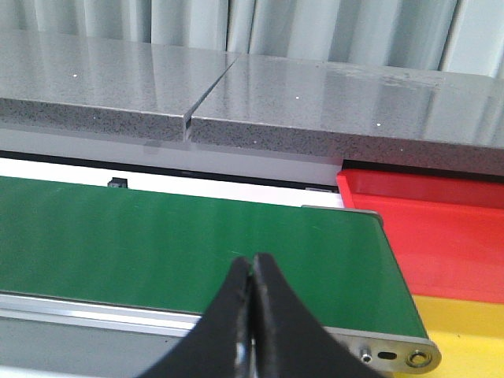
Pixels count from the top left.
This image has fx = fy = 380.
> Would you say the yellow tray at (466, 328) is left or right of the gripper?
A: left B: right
B
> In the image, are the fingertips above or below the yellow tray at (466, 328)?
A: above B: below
A
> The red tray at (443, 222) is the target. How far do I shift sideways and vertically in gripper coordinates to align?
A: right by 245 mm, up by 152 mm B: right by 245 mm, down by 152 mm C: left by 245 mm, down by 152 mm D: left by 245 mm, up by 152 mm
B
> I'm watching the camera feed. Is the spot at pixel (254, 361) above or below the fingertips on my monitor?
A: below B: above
A
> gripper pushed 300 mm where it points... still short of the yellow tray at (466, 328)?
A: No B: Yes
A
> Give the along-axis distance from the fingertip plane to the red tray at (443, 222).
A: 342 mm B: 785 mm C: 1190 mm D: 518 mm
A
